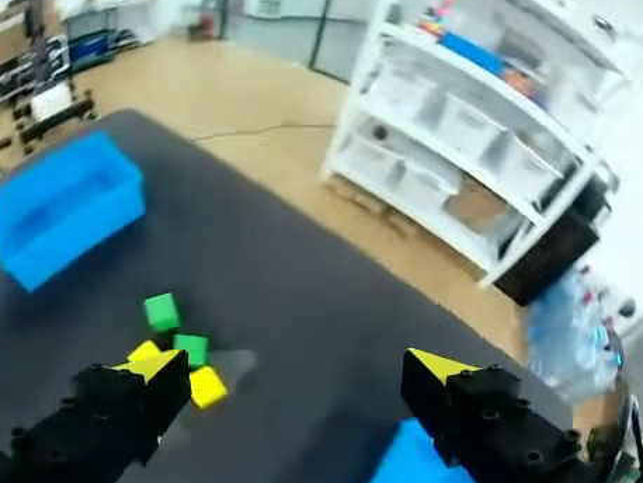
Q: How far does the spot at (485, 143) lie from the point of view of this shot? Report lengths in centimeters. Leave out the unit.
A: 111.3
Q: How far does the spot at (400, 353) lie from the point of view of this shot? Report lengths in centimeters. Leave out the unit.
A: 34.4
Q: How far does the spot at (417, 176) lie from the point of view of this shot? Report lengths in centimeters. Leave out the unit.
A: 138.0
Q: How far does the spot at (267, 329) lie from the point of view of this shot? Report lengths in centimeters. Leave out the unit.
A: 32.4
